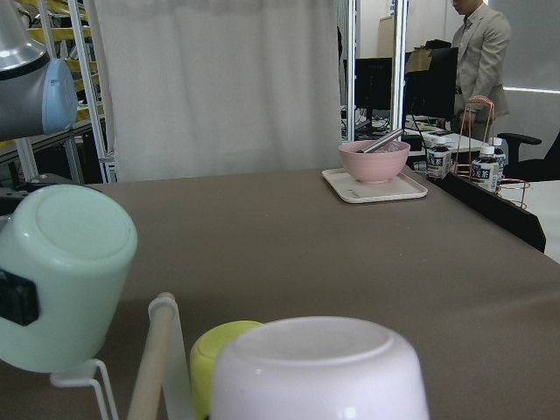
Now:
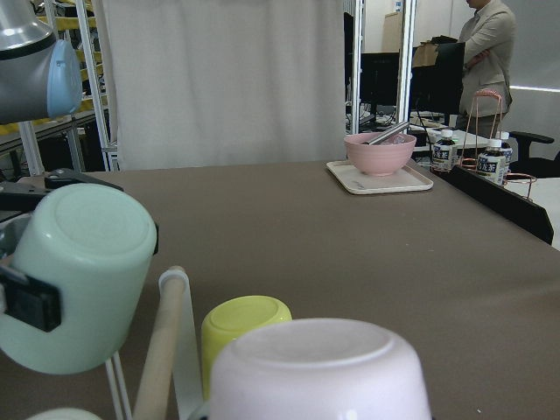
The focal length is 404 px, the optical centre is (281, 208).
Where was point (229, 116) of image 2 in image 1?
[225, 125]
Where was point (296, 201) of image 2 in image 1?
[291, 211]
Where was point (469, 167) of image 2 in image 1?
[463, 173]
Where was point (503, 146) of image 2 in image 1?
[496, 152]
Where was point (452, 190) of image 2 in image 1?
[447, 197]
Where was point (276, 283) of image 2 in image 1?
[270, 297]
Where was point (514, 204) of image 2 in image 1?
[507, 211]
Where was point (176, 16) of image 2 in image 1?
[170, 26]
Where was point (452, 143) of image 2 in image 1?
[446, 149]
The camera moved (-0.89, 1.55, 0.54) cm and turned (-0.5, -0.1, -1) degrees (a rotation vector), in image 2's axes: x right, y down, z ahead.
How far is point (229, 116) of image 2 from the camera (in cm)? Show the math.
Match in image 1: (225, 125)
Lens distortion: small
Corrected for the turn = (225, 125) rotated by (0.5, 0.1, 1) degrees = (227, 120)
Disparity in y = 120 - 116 = 4 px, too small to triangulate
Depth ≈ 185.0 cm
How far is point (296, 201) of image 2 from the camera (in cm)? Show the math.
Match in image 1: (291, 211)
Lens distortion: small
Corrected for the turn = (291, 211) rotated by (0.5, 0.1, 1) degrees = (292, 208)
Disparity in y = 208 - 201 = 7 px, too small to triangulate
Depth ≈ 95.3 cm
